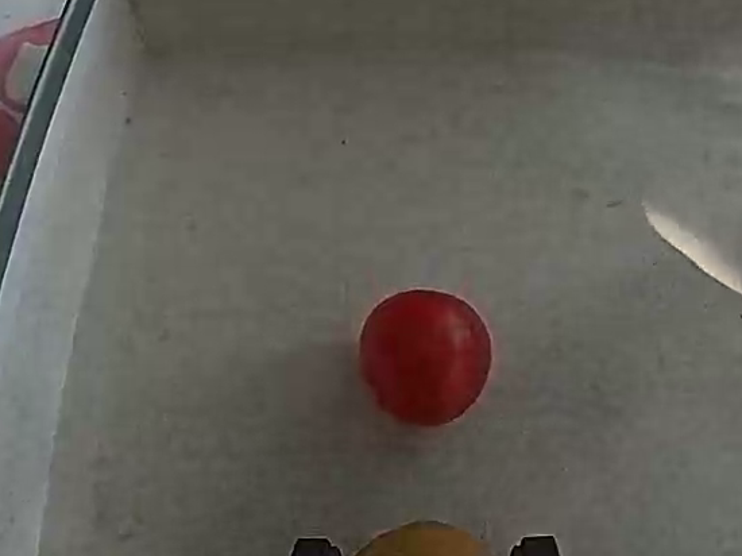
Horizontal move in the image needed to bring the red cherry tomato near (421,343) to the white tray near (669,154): right.
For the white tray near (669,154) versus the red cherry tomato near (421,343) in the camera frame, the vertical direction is up.
